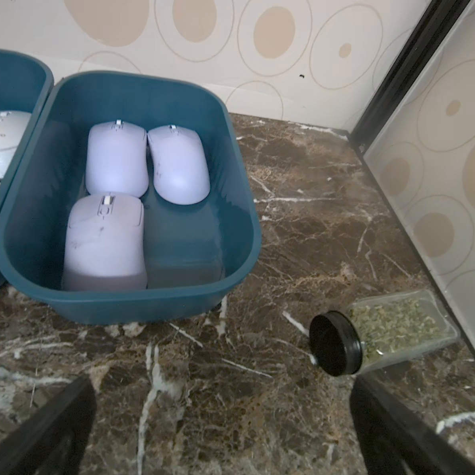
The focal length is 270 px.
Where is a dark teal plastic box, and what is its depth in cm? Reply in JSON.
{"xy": [201, 239], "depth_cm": 25.5}
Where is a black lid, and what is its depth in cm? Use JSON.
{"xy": [334, 339], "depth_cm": 19.2}
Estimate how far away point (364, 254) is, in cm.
29.4
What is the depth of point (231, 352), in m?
0.206
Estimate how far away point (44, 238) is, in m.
0.196
